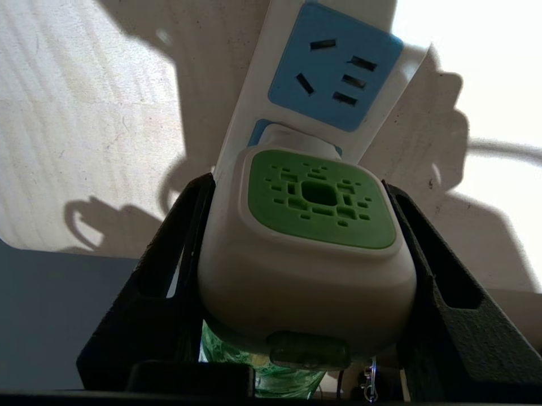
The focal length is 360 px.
Comparing point (304, 318) with point (343, 125), the nearer to the camera is point (304, 318).
By my estimate, the power strip @ (291, 84) is 11.9 cm from the camera.
From the camera's viewpoint, the closer of point (62, 130) and point (432, 366) is point (432, 366).
Of point (153, 225) and point (321, 182), the more remote from the camera is point (153, 225).
